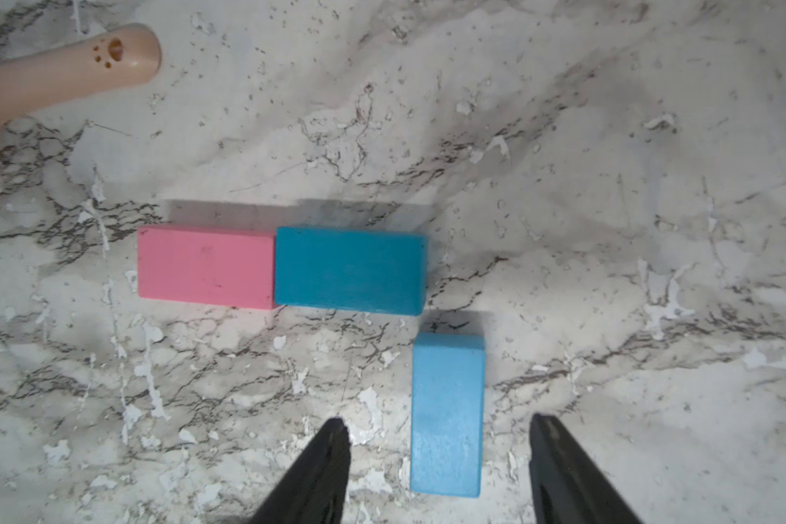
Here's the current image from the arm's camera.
Looking down the gripper's axis, how far ahead of the tips is the pink block near (203, 265)? No need to be exact. 63 millimeters or so.
do i go right to grab the scoop near (56, 67)? (Y/N) N
For this image, determine the depth of the scoop near (56, 67). No need to be exact. Close to 154 millimeters.
Lateral offset direction of the pink block near (203, 265) relative to the TCP: left or right? The answer is left.
